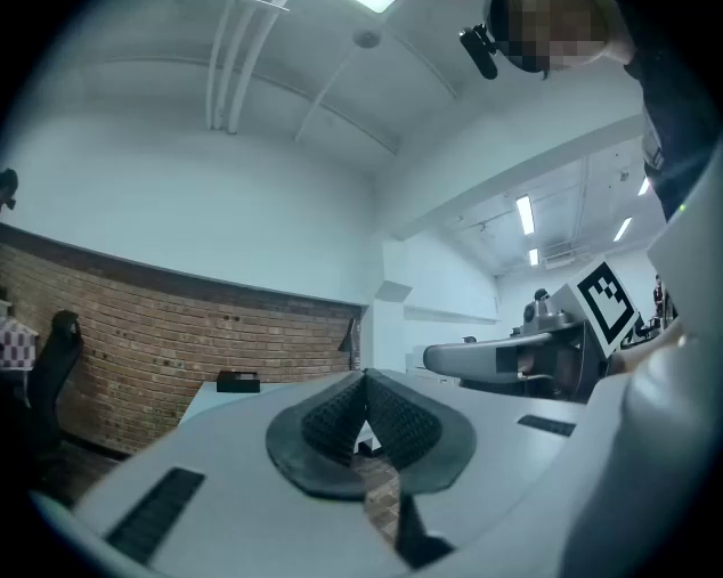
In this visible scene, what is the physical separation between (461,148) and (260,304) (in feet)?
6.85

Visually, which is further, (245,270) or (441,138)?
(441,138)

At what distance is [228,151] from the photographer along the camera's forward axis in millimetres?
1033

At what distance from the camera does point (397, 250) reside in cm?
169.9

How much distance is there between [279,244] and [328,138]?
54.97 inches

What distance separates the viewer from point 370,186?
2.03m

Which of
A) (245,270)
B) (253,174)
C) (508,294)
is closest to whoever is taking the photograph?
(245,270)

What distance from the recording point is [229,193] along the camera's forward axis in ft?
3.37

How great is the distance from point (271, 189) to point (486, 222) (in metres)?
3.39

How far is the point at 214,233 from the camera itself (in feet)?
3.09

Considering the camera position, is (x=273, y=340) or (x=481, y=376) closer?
(x=481, y=376)

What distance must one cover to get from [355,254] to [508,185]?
4.701 ft

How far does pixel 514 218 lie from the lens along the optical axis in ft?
8.15

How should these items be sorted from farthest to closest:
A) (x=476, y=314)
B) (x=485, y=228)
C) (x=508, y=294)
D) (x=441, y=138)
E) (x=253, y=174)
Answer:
(x=508, y=294) > (x=476, y=314) > (x=485, y=228) > (x=441, y=138) > (x=253, y=174)

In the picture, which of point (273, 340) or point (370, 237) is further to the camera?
point (370, 237)

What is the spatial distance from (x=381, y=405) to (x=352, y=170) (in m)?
2.40

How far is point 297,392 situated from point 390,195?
2051mm

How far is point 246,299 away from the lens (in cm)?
112.0

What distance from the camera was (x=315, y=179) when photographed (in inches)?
60.47

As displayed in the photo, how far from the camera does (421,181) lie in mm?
1443

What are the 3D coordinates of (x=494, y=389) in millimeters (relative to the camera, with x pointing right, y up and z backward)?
(116, -89, -117)

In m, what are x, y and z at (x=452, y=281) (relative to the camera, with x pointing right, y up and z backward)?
(1.627, 0.141, -2.882)

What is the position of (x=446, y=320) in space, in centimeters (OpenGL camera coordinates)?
(141.2, -53.7, -267.7)
